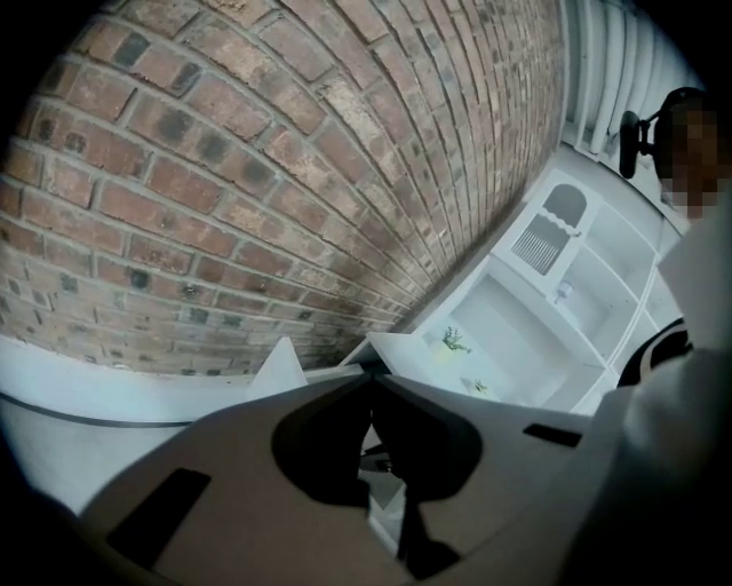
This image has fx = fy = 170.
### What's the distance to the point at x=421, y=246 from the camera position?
Its depth is about 56.9 centimetres.

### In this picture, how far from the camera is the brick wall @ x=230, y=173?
About 17.2 centimetres.

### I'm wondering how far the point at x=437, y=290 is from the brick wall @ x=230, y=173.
Straight line: 95.5 centimetres.

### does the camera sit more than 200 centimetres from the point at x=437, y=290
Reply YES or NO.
NO

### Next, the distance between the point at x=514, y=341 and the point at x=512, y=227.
It's about 56.3 centimetres.

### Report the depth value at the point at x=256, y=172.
Roughly 19.3 centimetres from the viewpoint.

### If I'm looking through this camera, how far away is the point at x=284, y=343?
26.6 centimetres.

